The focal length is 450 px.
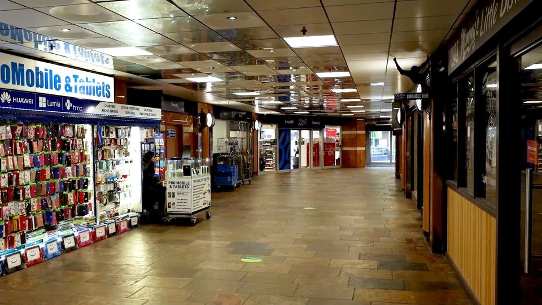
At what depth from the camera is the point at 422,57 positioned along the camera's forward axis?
264 inches

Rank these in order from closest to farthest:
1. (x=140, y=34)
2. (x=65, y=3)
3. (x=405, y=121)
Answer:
(x=65, y=3)
(x=140, y=34)
(x=405, y=121)

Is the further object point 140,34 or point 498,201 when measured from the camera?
point 140,34

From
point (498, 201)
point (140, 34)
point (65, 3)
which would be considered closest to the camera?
point (498, 201)

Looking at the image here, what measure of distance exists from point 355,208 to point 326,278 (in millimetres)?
4991

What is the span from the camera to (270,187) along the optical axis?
1449cm

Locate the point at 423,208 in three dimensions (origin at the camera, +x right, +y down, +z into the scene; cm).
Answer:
(244, 90, 717)

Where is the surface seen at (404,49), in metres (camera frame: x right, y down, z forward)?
(1.85, -1.42, 6.20)

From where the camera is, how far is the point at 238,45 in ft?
19.6

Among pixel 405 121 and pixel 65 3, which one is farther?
pixel 405 121

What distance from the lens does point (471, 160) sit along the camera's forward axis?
4703 millimetres

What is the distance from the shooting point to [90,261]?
5910 mm

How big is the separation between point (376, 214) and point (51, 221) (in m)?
5.94

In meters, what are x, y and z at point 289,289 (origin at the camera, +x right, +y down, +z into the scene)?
(0.20, 1.45, 4.73)

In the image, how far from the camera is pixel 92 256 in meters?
6.13

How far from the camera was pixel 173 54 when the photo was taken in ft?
21.5

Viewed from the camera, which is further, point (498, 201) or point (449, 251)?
point (449, 251)

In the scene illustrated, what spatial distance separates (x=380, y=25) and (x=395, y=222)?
4.42 meters

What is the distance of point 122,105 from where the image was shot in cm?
756

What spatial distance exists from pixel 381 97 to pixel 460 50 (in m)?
8.35

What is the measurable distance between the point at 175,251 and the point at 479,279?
13.2 ft

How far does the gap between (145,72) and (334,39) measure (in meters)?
3.90

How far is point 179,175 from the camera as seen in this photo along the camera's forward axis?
8.30 metres
